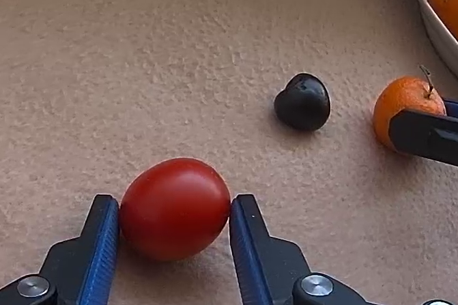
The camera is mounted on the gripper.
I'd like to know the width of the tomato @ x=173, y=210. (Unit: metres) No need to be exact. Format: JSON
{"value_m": 0.03}
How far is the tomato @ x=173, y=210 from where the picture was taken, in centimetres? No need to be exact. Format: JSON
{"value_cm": 11}
